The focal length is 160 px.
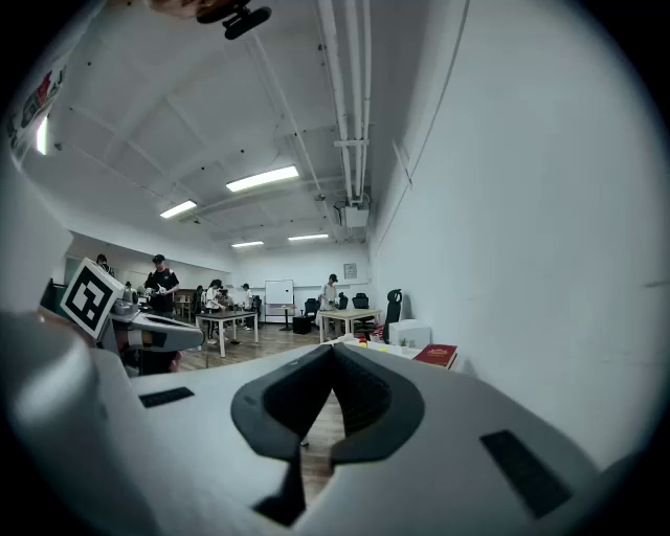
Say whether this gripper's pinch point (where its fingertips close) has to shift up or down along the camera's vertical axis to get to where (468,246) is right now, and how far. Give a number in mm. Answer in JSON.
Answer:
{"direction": "up", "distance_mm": 156}

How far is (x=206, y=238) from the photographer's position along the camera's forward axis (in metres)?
5.093

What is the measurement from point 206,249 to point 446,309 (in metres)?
7.026

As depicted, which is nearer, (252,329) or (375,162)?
(375,162)

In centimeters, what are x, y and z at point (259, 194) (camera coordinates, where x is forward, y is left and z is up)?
(336.2, 172.7, 169.7)

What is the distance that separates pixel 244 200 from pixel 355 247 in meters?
4.030

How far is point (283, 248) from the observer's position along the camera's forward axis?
618.6cm

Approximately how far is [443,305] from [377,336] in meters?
1.470

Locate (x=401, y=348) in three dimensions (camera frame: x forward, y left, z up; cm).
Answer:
(85.3, -42.0, -49.9)

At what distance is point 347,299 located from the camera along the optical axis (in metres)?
4.770

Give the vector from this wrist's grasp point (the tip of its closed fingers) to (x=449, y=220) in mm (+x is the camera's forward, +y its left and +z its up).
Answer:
(725, -736, 336)

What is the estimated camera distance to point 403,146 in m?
1.373

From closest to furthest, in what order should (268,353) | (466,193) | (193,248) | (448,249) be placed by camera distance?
(466,193) < (448,249) < (268,353) < (193,248)

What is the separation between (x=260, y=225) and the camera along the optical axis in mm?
4993

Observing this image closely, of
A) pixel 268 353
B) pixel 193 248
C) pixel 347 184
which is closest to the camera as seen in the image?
pixel 347 184

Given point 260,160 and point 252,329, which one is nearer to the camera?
point 260,160

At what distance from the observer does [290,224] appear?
505.0cm

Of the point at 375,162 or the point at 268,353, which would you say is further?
the point at 268,353

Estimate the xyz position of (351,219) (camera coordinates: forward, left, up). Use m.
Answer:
(3.682, -0.453, 1.116)

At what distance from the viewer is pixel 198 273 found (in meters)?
5.325

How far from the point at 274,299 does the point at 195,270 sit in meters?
3.531

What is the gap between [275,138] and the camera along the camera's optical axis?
217.9cm

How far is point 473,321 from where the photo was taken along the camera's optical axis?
639 millimetres

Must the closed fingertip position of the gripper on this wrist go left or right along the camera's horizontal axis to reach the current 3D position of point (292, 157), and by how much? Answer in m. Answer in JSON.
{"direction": "left", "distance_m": 0.750}

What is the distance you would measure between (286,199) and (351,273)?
133.86 inches

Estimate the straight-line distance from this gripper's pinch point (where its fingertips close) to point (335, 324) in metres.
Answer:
3.947

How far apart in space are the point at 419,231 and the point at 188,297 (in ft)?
24.263
